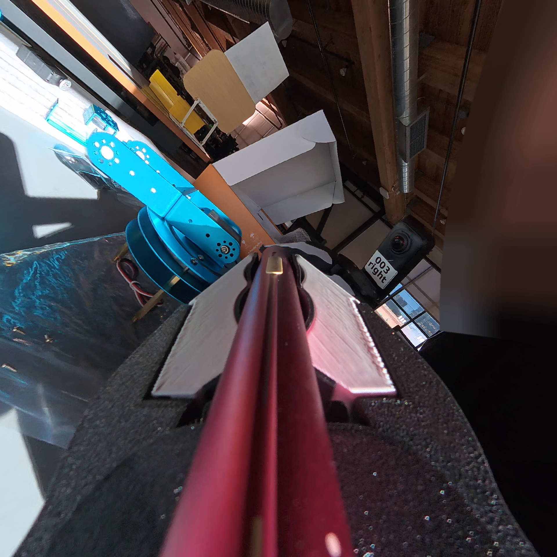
Operator: Estimate the distance between the camera and point (143, 252). Measure in cm. Round it. Leave out the unit.
Robot: 18
Operator: Estimate the distance between the camera and the open white box at (286, 174). Measure in cm. Round it. Leave out the unit.
Robot: 70
Operator: Estimate the distance between the camera and point (282, 75). Measure in cm. Round it. Leave out the unit.
Robot: 117
Operator: Estimate the distance between the camera and point (106, 119). Measure in cm. Round it. Leave out the unit.
Robot: 38
Operator: Estimate the distance between the camera and the red electric screwdriver at (265, 392). Measure in cm. Round it. Leave out the unit.
Robot: 5
Operator: Estimate the distance between the camera and point (479, 350). Measure in cm. Round it. Leave out the unit.
Robot: 25
